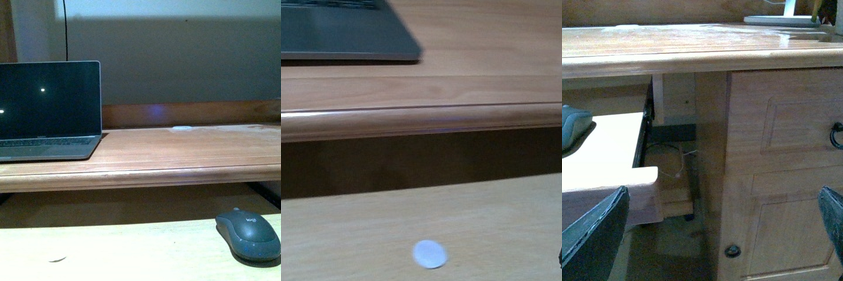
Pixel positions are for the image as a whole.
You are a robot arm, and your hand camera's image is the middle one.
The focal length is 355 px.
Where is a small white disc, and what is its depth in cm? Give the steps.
Pixel: (430, 255)
Endpoints: (412, 254), (447, 254)
Apparent size = 447 − 412 = 35 px
Physical size ≈ 2.6 cm
Depth = focal length × physical size ÷ apparent size = 355 × 2.6 ÷ 35 = 26.4 cm
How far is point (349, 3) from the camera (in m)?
0.390
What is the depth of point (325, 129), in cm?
25.2
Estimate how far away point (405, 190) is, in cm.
31.3
